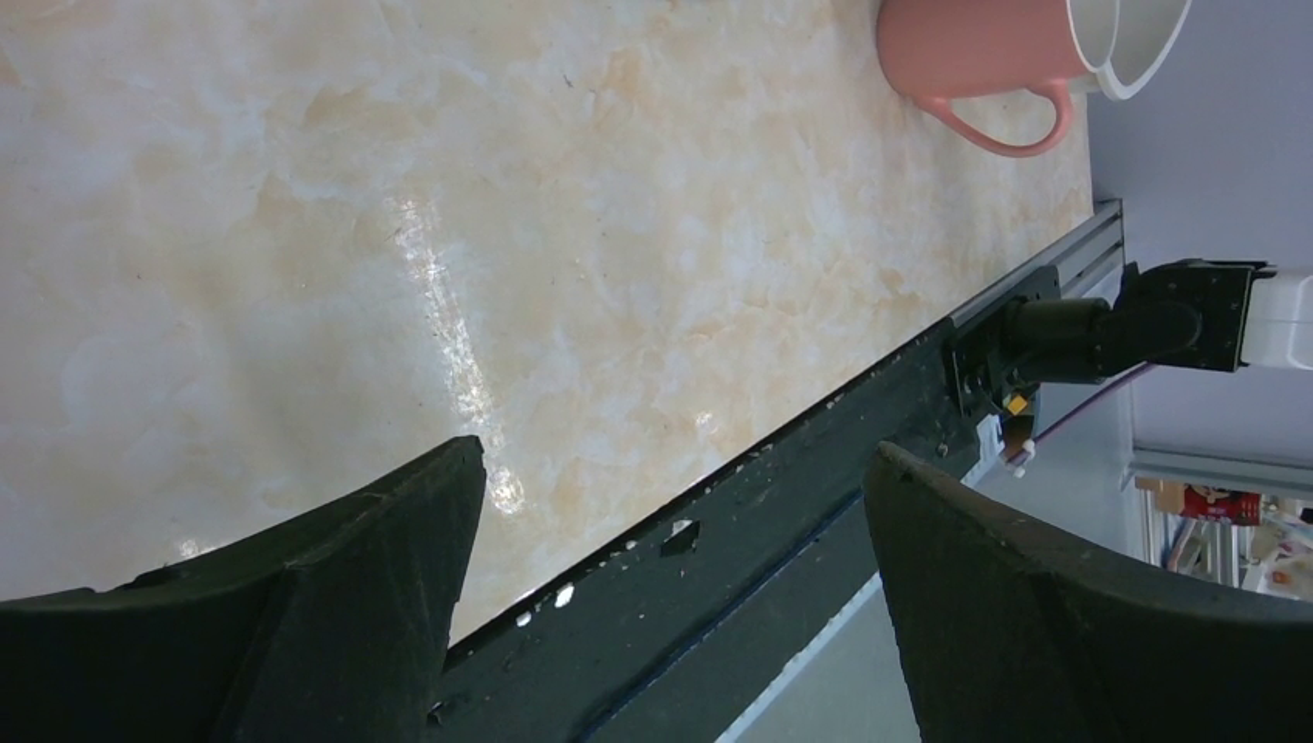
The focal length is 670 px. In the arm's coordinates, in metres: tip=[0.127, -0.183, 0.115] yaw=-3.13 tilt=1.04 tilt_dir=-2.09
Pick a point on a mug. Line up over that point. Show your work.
Mug: pixel (959, 47)
Going straight down, the gripper lands at: (461, 420)
Offset right in the picture: about 0.251 m
Offset up in the picture: about 0.185 m
Picture right, in the arm's axes = (cos(yaw), sin(yaw)) = (cos(-3.13), sin(-3.13)) = (-1.000, -0.012)
Picture up, in the arm's axes = (-sin(yaw), cos(yaw)) = (0.012, -1.000)
Move = offset right * picture right + offset up * picture up = 0.251 * (-1.000, -0.012) + 0.185 * (0.012, -1.000) = (-0.249, -0.188) m
Goal = tip + move = (0.127, -0.183) + (-0.249, -0.188) = (-0.122, -0.371) m
Length of the move = sqrt((-0.249)^2 + (-0.188)^2) = 0.312 m
Lined up to begin with (within 0.02 m)? 0.312 >= 0.02, so no
